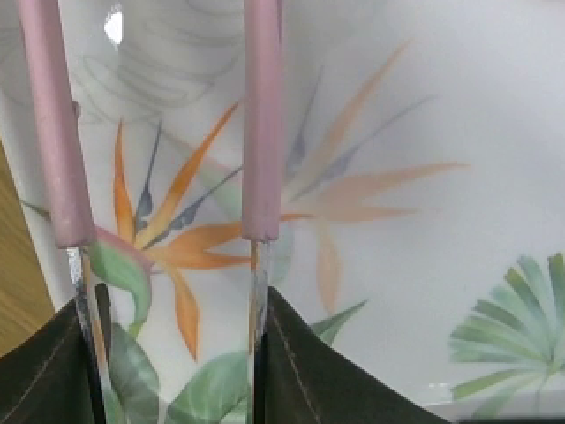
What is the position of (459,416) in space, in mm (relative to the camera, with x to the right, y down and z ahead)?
(55, 64, 223)

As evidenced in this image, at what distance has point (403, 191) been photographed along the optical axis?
0.183 meters

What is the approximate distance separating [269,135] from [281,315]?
0.109ft

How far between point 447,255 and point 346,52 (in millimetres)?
64

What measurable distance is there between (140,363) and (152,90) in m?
0.085

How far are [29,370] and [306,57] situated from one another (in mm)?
99

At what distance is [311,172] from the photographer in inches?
7.02

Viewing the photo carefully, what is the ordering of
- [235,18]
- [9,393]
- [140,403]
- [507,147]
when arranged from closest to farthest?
[9,393], [235,18], [507,147], [140,403]

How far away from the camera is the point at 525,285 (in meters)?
0.200

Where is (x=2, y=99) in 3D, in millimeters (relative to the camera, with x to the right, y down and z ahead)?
(-62, -25, 148)

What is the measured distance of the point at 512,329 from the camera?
0.208 m

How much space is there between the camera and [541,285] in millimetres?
200

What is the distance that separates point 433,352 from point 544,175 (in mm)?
61

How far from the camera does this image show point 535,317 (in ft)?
0.676

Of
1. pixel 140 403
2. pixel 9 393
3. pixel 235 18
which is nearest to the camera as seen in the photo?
pixel 9 393

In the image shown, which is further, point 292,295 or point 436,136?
point 292,295

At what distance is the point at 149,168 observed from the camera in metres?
0.174

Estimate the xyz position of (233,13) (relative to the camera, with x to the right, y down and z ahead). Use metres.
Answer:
(-0.011, -0.045, 0.157)

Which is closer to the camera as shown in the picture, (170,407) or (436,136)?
(436,136)

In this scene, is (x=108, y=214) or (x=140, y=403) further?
(x=140, y=403)

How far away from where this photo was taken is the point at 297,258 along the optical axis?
19.1 centimetres

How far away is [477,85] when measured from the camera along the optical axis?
0.558 ft

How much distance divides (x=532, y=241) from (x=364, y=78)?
0.219ft
